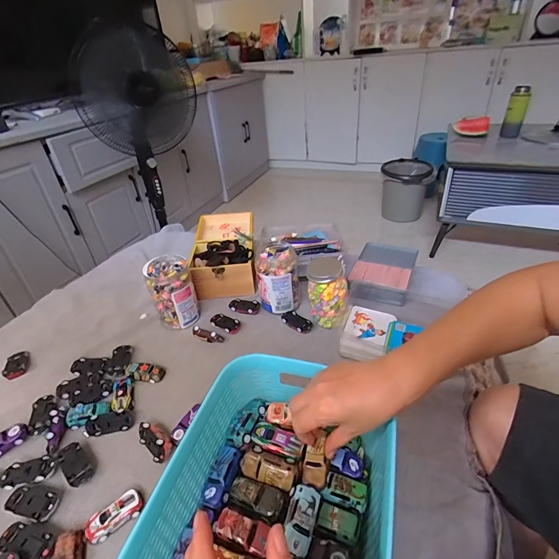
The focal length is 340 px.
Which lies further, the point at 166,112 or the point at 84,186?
the point at 166,112

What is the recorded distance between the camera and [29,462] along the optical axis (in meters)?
0.464

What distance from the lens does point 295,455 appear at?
38.2cm

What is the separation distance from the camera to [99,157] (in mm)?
1365

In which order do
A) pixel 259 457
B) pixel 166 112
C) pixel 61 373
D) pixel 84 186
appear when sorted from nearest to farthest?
pixel 259 457 < pixel 61 373 < pixel 84 186 < pixel 166 112

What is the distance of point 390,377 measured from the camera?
1.128ft

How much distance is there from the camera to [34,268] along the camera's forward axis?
1232 millimetres

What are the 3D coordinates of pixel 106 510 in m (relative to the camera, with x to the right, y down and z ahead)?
(-0.207, 0.277, 0.408)

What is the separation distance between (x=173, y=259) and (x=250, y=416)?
368 millimetres

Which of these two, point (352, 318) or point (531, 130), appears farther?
point (531, 130)

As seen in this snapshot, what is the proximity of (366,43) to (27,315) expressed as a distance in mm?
2472

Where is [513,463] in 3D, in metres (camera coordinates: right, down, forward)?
(0.293, 0.230, 0.426)

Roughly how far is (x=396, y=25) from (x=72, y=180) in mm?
2111

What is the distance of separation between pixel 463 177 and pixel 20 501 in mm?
1636

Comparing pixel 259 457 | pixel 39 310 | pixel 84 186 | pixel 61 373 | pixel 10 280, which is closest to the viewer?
pixel 259 457

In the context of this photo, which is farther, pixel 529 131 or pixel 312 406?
pixel 529 131

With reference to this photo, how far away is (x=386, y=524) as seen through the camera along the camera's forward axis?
0.911 ft

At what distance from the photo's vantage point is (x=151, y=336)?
2.200 feet

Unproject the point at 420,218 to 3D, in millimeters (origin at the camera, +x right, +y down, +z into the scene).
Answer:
(851, -366, 2054)

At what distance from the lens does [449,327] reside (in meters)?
0.354

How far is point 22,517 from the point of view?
410mm

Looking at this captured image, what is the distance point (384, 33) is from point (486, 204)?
146.3cm

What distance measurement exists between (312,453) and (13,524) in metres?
0.365
